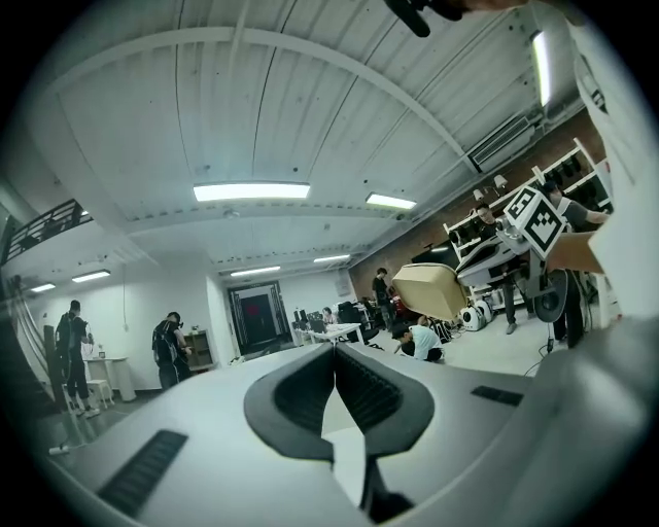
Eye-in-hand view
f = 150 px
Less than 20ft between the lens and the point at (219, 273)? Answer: Yes.
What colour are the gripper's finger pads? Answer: The gripper's finger pads are black.
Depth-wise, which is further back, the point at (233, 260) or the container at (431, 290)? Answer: The point at (233, 260).
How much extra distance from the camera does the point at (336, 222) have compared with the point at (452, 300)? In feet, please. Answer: 10.6ft.
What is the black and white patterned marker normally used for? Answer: Visual tracking by cameras
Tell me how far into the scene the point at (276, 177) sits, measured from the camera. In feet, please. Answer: 6.0ft.
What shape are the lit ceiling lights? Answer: Long and rectangular
